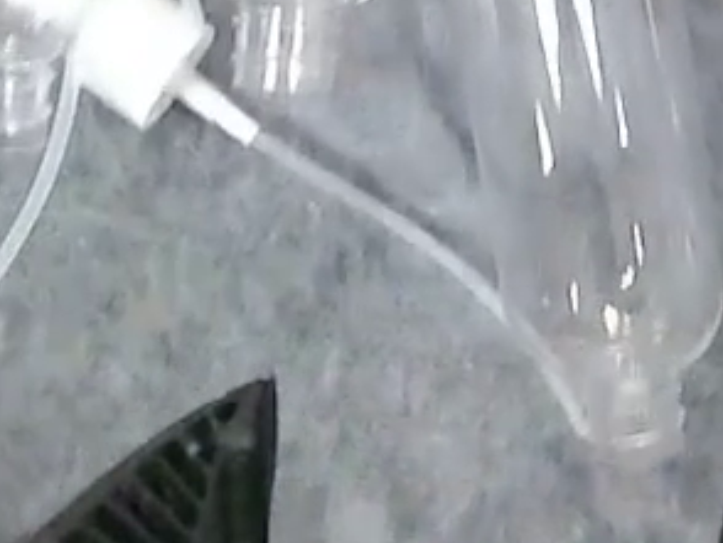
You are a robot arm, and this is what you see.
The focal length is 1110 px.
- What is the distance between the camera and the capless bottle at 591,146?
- 23.1 centimeters
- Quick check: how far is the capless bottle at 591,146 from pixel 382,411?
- 7.2 centimeters
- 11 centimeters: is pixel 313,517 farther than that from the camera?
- yes
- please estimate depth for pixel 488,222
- 23.4 centimeters
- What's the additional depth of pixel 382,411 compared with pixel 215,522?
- 12.5 centimeters
